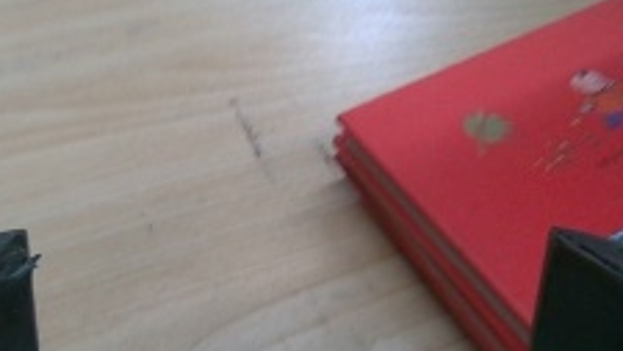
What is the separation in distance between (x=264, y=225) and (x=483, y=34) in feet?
0.428

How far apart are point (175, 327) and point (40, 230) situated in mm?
55

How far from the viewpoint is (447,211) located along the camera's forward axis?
153mm

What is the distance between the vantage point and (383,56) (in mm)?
242

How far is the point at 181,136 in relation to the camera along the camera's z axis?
205 mm

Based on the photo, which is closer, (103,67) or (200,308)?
(200,308)

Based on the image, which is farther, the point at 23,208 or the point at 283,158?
the point at 283,158

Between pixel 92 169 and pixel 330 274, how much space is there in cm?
8.5

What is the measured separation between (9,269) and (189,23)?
18.3 cm

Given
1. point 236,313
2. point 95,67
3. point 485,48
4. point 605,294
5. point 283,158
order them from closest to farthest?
point 605,294, point 236,313, point 283,158, point 95,67, point 485,48

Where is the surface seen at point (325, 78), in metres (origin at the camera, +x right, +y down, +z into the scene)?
(0.004, -0.036, 0.231)

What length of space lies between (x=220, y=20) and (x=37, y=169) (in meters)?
0.101

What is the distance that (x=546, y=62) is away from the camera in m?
0.190

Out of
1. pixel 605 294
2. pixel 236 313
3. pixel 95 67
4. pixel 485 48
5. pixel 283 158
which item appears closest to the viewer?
pixel 605 294

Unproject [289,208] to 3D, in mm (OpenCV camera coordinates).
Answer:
(-7, 11, 189)

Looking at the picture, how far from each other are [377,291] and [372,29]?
0.403 feet

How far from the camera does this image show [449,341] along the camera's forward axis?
0.165 m

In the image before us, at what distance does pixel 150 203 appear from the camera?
0.185m

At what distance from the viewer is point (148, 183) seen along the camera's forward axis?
0.190 metres

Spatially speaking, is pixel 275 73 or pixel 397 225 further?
pixel 275 73

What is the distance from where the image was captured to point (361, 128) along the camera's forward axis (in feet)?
0.555

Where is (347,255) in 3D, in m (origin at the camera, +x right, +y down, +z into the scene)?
(0.010, 0.024, 0.180)

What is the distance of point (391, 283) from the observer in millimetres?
175
